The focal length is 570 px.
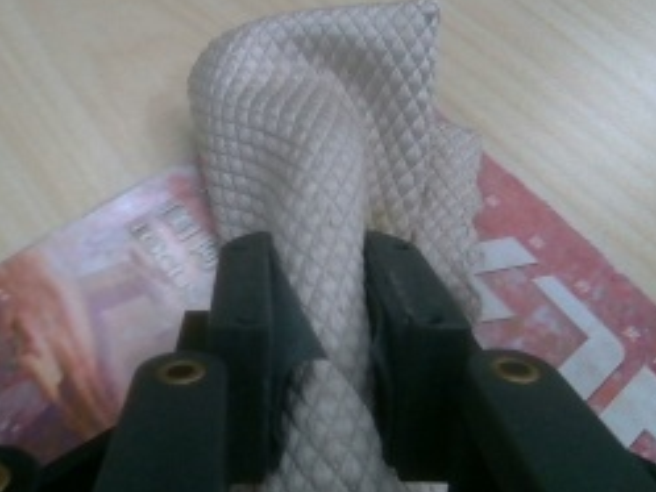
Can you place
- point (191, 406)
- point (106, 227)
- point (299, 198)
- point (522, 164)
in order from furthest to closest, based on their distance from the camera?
point (522, 164)
point (106, 227)
point (299, 198)
point (191, 406)

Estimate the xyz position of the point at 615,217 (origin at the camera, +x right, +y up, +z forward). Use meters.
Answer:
(0.071, 0.007, 0.152)

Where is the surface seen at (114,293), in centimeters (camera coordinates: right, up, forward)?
(-4.2, -0.9, 10.9)

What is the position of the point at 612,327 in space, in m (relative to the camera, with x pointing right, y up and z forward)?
(0.060, -0.017, 0.129)

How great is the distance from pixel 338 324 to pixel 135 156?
7.6 centimetres

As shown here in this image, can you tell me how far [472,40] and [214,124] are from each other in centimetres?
10.0

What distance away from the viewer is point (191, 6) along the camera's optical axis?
15.9 centimetres

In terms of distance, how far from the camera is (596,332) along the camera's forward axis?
0.418 feet

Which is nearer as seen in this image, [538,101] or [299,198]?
[299,198]

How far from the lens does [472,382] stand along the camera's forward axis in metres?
0.069

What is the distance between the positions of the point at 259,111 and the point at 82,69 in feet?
0.221

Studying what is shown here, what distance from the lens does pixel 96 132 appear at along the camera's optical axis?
0.133 metres

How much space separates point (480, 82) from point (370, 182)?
7.5cm

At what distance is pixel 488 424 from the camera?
0.064 metres

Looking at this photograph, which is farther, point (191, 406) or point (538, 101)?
point (538, 101)

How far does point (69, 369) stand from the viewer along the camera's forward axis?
0.101 metres

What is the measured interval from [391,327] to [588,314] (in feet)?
0.233

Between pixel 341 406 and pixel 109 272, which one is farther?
pixel 109 272

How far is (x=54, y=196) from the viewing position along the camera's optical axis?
123 mm

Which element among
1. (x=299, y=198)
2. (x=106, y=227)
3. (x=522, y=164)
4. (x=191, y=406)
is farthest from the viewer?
(x=522, y=164)

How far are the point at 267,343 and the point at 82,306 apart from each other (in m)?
0.054

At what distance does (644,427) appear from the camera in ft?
0.392

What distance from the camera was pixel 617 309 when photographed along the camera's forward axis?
0.131 m
